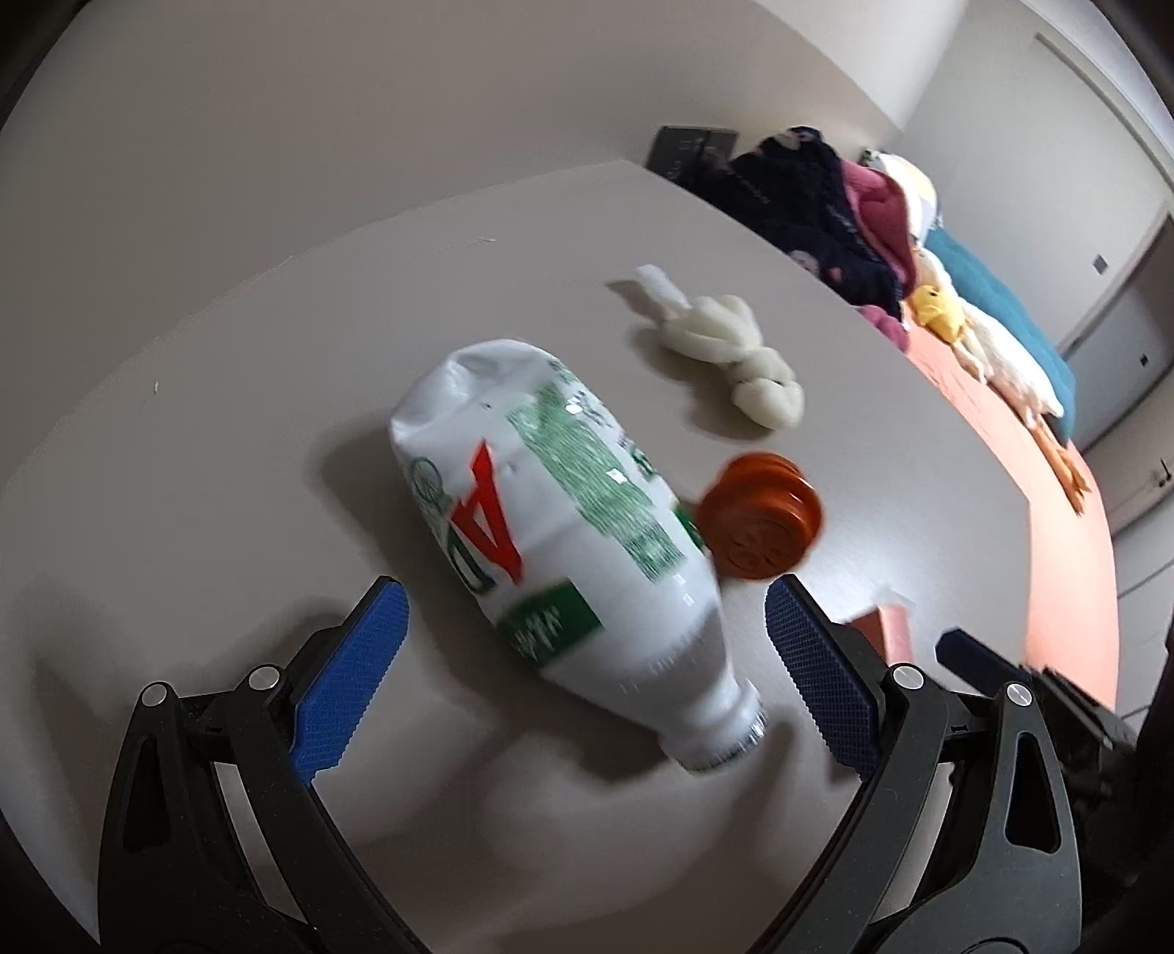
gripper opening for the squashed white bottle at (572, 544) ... 5.9 cm.
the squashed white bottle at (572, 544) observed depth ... 10.8 cm.
